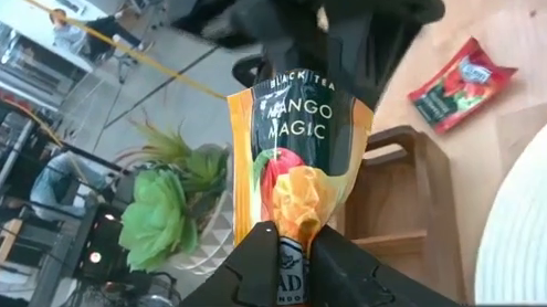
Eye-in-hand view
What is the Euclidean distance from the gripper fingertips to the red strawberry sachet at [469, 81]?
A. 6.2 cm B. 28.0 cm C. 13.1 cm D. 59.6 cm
B

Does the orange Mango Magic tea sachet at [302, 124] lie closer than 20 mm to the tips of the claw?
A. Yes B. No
B

